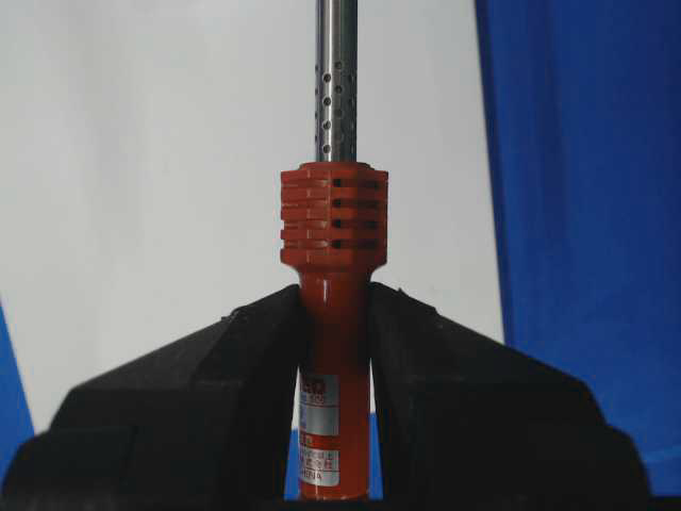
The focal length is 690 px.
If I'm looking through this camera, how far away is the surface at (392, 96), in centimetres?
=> Approximately 30.7 cm.
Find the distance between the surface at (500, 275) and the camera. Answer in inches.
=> It's about 13.2 in away.
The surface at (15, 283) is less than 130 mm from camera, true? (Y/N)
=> N
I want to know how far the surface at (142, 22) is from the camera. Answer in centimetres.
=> The camera is 28.3 cm from the surface at (142, 22).
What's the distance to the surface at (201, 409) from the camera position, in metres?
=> Its depth is about 0.078 m.
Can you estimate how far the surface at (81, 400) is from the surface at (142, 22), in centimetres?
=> It's about 23.9 cm.
